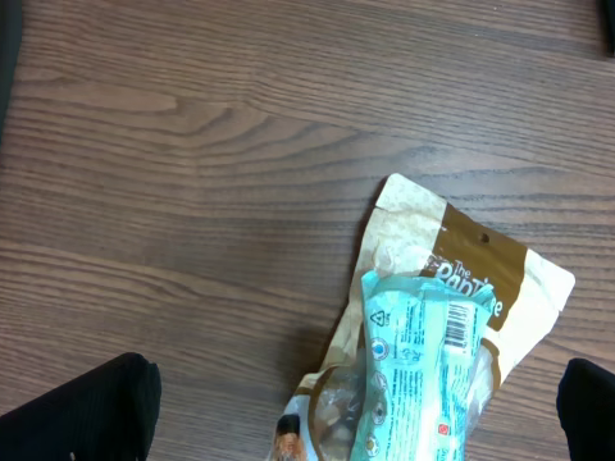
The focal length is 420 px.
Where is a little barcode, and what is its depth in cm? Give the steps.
Location: (459, 315)
Opposite edges: (455, 348), (461, 305)
Size in pixels = sqrt((461 - 455)^2 + (348 - 305)^2) = 43 px
Actual size ≈ 2.5 cm
Distance = focal length * actual size / size in pixels = 420 * 2.5 / 43 = 24.4 cm
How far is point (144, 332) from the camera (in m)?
0.298
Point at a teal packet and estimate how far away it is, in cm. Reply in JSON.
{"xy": [424, 320], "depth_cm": 24.3}
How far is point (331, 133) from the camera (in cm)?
29.6
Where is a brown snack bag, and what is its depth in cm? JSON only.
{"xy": [424, 242], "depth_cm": 26.2}
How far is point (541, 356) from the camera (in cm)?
29.7
